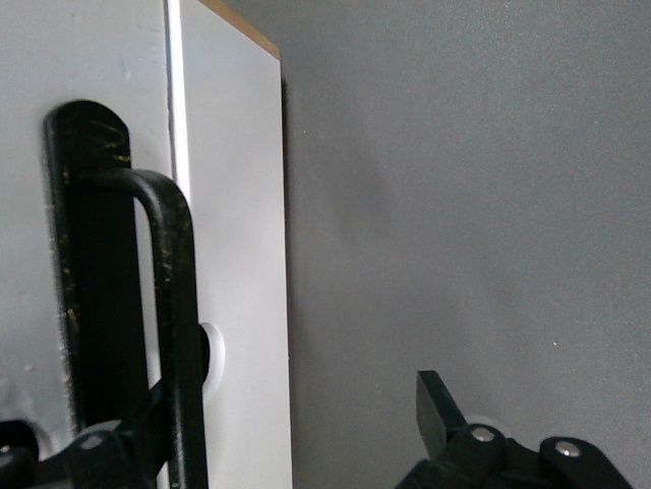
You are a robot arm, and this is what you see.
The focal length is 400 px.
Q: nearer the camera? the surface at column 167, row 320 or the surface at column 214, row 290
Answer in a sentence.
A: In the comparison between the surface at column 167, row 320 and the surface at column 214, row 290, the closer to the camera is the surface at column 167, row 320.
Q: What's the distance to the surface at column 527, row 474 from the camera position? No need to be exact. Answer in a sentence.
A: The camera sees the surface at column 527, row 474 at a depth of 10cm.
Q: Work out how far the surface at column 200, row 23 is from the camera's viewpoint. No need to be exact. Answer in a sentence.
A: The distance from the camera to the surface at column 200, row 23 comes out to 17cm.
Q: Is the surface at column 383, row 304 further away from the camera than the surface at column 154, row 128?
A: yes
Q: Need depth of the surface at column 470, row 175 from the camera. No need to be exact. Answer in a sentence.
A: The z-distance from the camera to the surface at column 470, row 175 is 24cm.
Q: Please estimate how far the surface at column 383, row 304 lies from the surface at column 167, row 320. No need to be exact. Answer in a sentence.
A: The actual distance between the surface at column 383, row 304 and the surface at column 167, row 320 is close to 17cm.
